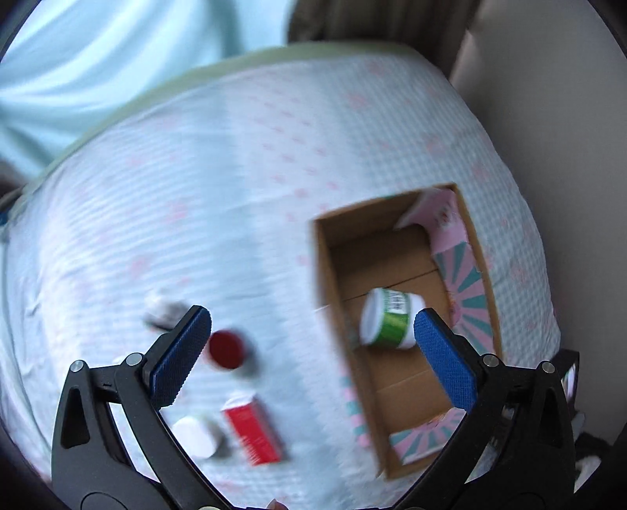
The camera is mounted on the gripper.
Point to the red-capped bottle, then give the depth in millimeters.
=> (225, 350), 244 millimeters
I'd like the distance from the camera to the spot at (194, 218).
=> 313 millimeters
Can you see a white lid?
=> yes
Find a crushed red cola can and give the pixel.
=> not in the image
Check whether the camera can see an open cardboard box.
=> yes
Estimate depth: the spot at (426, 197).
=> 243 millimeters
